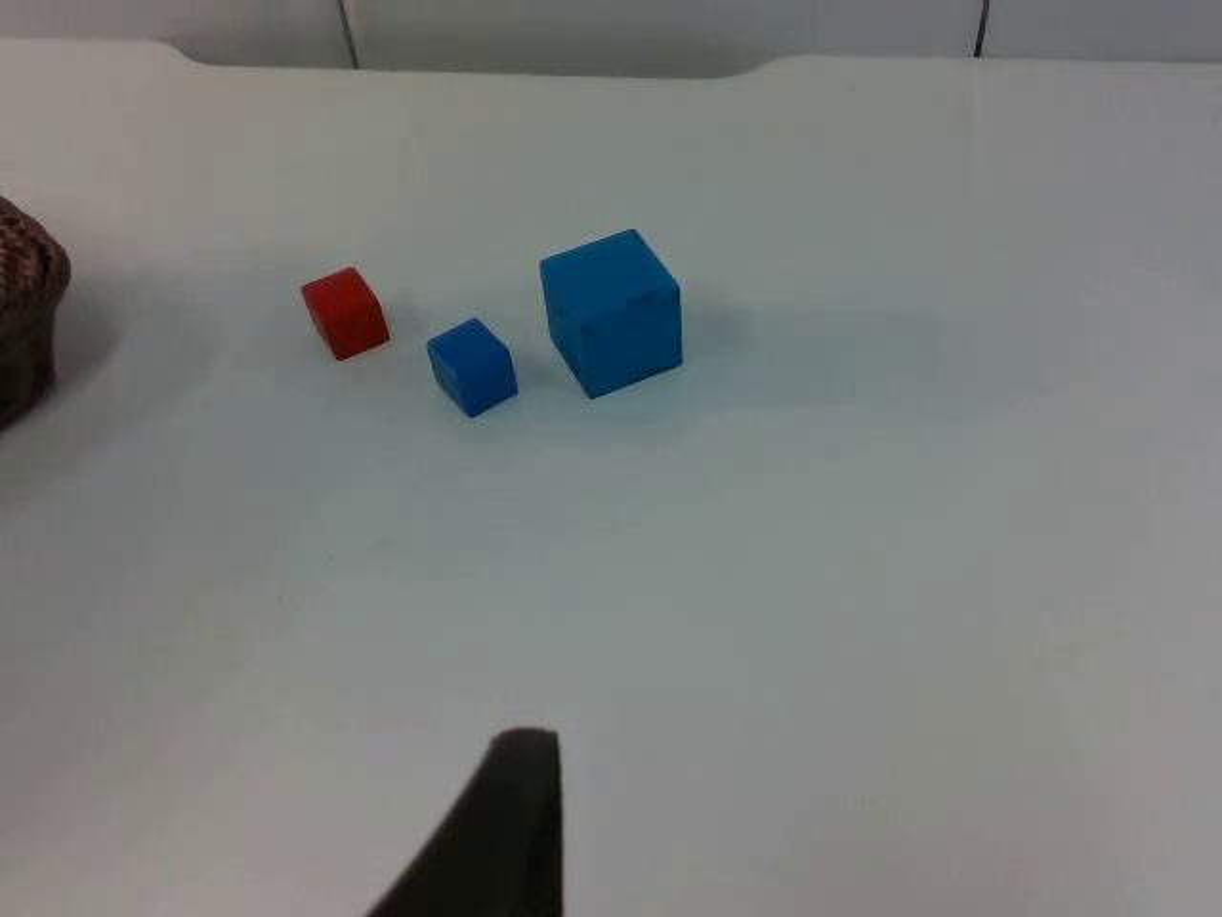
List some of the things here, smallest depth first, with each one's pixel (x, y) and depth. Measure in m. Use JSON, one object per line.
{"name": "small blue cube", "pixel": [613, 306], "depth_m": 0.513}
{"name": "small blue cube", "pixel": [468, 362], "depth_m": 0.528}
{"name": "red cube", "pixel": [340, 304], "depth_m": 0.560}

